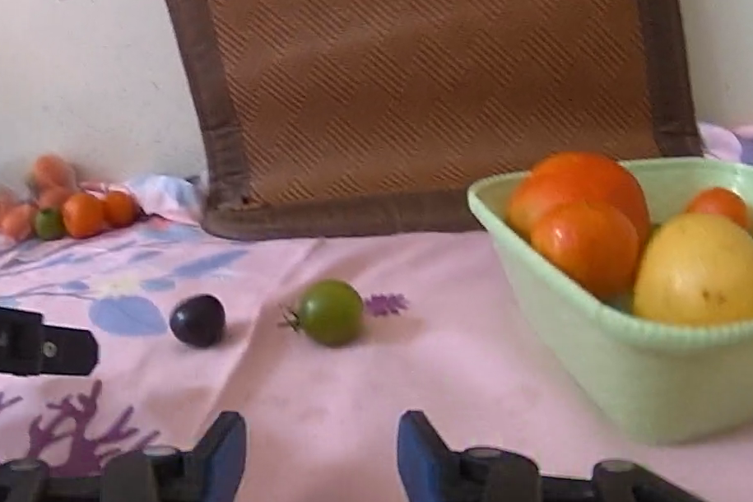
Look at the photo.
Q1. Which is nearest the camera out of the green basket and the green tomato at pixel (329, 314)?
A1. the green basket

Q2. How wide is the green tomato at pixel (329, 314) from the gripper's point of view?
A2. 0.03 m

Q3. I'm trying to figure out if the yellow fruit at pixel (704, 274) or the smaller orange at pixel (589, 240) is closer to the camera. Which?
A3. the yellow fruit

